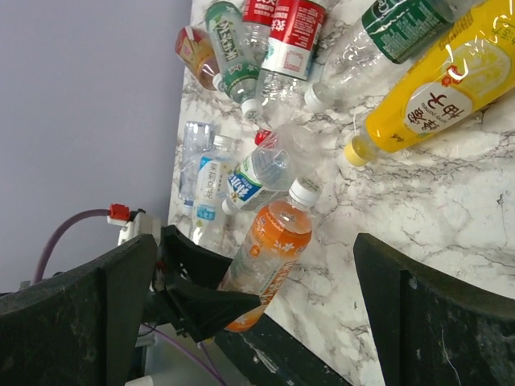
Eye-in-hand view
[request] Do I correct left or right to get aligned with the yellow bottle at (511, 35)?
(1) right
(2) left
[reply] (1) right
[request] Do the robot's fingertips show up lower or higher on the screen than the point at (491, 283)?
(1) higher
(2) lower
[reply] (1) higher
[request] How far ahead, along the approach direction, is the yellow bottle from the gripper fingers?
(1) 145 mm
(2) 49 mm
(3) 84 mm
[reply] (1) 145 mm
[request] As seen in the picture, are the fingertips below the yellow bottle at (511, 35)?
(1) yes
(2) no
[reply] (1) yes
